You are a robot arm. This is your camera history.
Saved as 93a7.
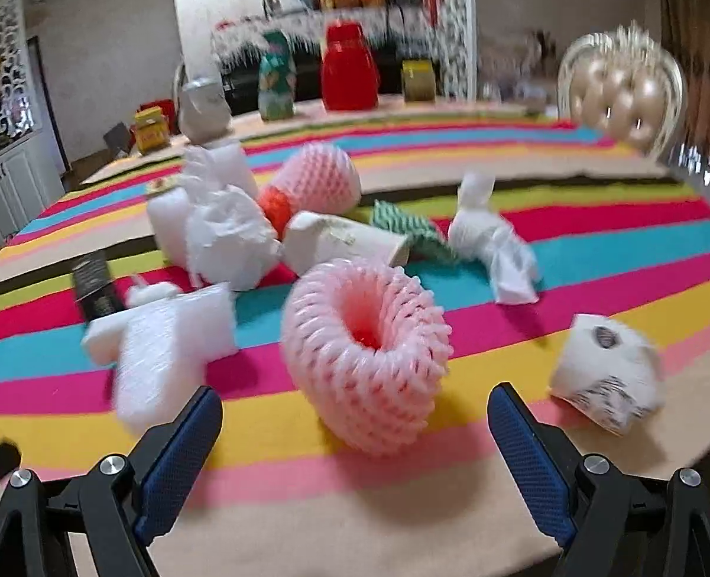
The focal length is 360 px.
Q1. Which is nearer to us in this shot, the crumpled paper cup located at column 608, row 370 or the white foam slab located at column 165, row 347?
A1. The crumpled paper cup

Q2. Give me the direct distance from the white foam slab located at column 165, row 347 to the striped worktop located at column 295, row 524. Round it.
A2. About 11 cm

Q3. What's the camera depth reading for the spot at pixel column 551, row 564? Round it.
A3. About 11 cm

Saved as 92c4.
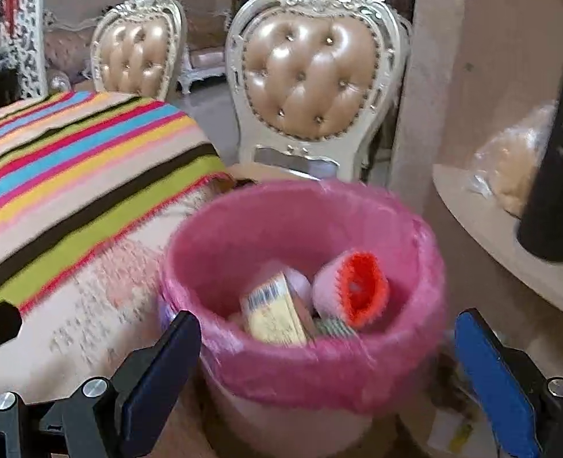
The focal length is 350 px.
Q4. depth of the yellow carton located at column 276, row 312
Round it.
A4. About 30 cm

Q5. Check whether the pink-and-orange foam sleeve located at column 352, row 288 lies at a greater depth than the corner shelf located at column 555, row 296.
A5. Yes

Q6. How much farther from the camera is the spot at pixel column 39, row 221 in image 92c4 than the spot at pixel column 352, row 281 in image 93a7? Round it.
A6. 17 cm

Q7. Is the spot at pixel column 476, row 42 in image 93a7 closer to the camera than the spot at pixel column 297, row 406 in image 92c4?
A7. No

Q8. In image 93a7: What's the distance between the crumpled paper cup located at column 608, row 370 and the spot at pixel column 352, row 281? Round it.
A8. About 13 cm

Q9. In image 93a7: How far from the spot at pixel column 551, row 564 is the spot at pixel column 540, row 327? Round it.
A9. About 16 cm

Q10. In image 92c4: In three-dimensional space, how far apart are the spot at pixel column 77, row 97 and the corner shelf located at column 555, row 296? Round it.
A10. About 111 cm

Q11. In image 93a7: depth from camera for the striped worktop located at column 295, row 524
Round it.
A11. About 14 cm

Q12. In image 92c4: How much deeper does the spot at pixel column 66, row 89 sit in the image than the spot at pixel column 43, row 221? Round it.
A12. About 188 cm

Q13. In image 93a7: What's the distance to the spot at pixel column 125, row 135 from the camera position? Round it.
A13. About 299 cm

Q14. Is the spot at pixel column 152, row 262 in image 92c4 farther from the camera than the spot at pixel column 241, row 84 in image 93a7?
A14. No

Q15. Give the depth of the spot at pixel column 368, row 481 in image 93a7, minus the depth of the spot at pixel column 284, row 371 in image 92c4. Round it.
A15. -4 cm

